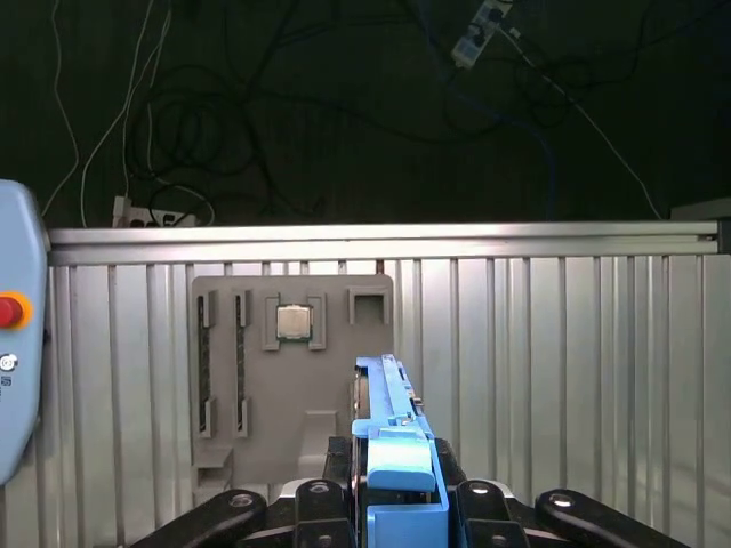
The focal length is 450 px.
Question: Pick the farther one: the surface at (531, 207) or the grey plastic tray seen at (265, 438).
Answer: The surface at (531, 207), I'd say.

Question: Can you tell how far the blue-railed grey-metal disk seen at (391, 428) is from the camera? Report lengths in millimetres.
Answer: Close to 135mm.

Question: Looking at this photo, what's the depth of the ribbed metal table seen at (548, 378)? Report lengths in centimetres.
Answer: 49.3cm.

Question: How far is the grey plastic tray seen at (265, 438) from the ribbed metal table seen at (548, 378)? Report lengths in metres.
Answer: It comes to 0.311m.

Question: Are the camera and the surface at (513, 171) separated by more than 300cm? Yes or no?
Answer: no

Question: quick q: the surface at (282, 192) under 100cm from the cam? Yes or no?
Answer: no

